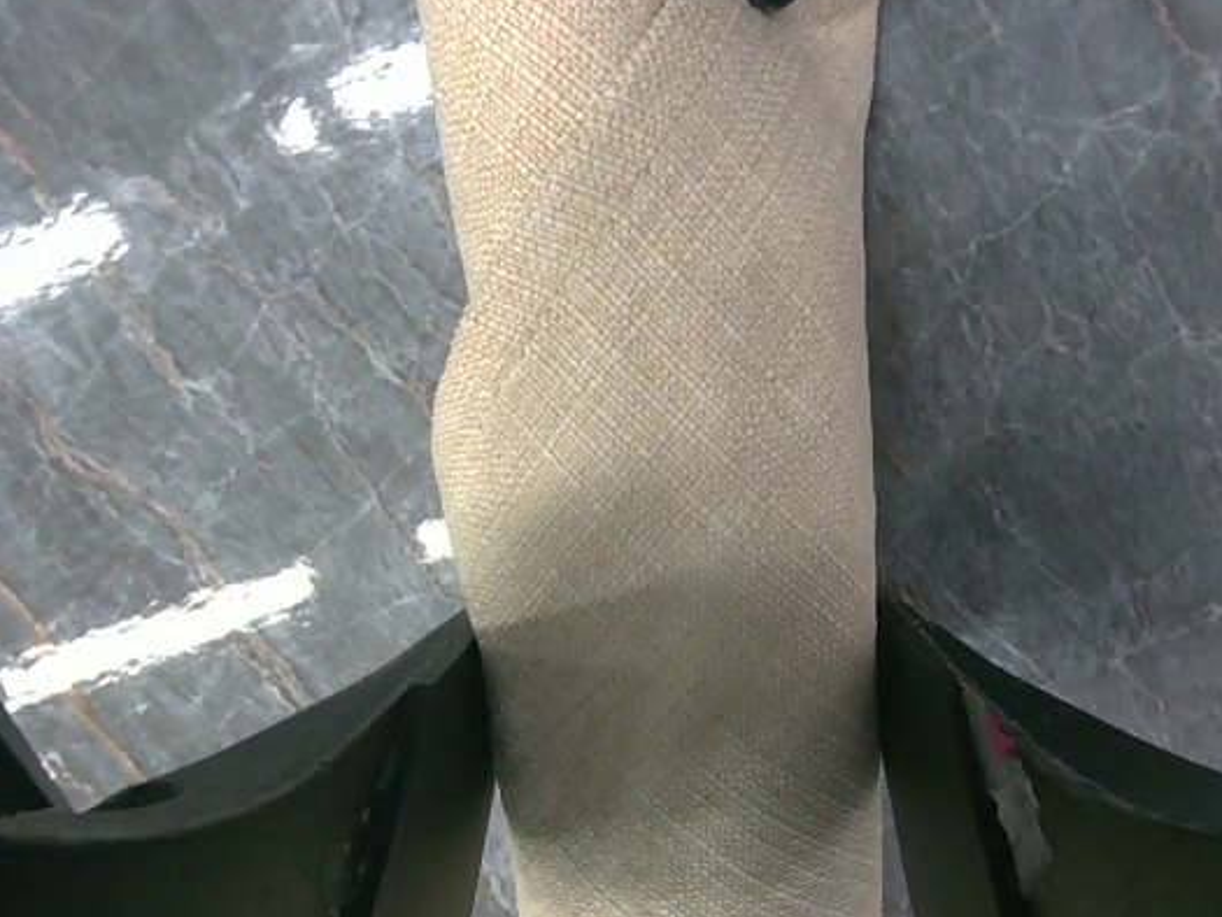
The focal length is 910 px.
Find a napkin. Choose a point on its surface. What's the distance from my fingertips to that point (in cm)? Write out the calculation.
Where the fingertips would meet: pixel (689, 620), depth ≈ 14.9 cm
Napkin: pixel (659, 399), depth ≈ 11.3 cm
Forward = object depth - fingertip depth = 11.3 - 14.9 = -3.6 cm
Right of the fingertips ≈ -0.3 cm
Down from the fingertips ≈ -3.2 cm
Distance = sqrt(forward^2 + right^2 + down^2) = sqrt((-3.6)^2 + (-0.3)^2 + (-3.2)^2) = 4.8 cm
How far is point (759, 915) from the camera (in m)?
0.13
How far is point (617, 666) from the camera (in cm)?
12.1
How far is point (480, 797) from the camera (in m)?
0.13
